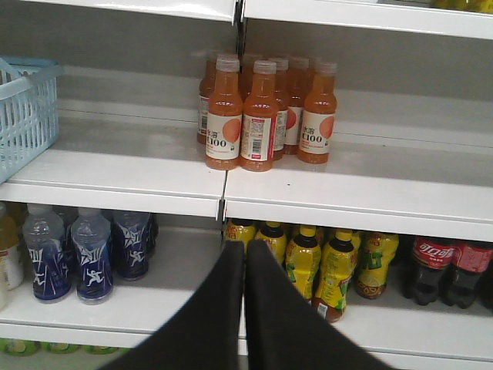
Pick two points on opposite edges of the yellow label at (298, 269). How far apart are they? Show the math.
Physical size ~ 5.8 cm
Edge pixels: (286, 267), (315, 272)
Size in pixels = sqrt((315 - 286)**2 + (272 - 267)**2) = 29 px
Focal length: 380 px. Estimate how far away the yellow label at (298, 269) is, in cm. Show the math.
Depth = focal length * physical size / size in pixels = 380 * 5.8 / 29 = 76.0 cm
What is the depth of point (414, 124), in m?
0.903
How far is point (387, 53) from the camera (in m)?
0.842
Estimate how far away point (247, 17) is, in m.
0.489
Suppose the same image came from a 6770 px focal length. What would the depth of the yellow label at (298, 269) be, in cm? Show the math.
Depth = focal length * physical size / size in pixels = 6770 * 5.8 / 29 = 1354.0 cm
